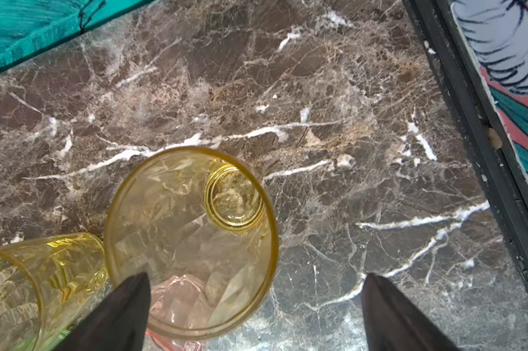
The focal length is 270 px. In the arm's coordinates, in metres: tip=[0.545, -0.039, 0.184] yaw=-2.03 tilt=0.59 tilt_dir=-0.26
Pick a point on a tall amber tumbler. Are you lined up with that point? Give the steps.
Tall amber tumbler: at (41, 299)
Going straight down, the gripper lands at: (259, 261)
Offset right in the picture: about -0.154 m
Offset up in the picture: about -0.041 m
Picture right, in the arm's axes = (cos(yaw), sin(yaw)) = (cos(-2.03), sin(-2.03)) = (-0.443, -0.896)
Picture up, in the arm's axes = (-sin(yaw), cos(yaw)) = (0.896, -0.443)
Move = offset right * picture right + offset up * picture up = -0.154 * (-0.443, -0.896) + (-0.041) * (0.896, -0.443) = (0.031, 0.156) m
Target = tip + move = (0.545, -0.039) + (0.031, 0.156) = (0.576, 0.117) m
Length of the move = sqrt(0.031^2 + 0.156^2) = 0.159 m
Lined up (within 0.02 m)? 0.159 >= 0.02, so no
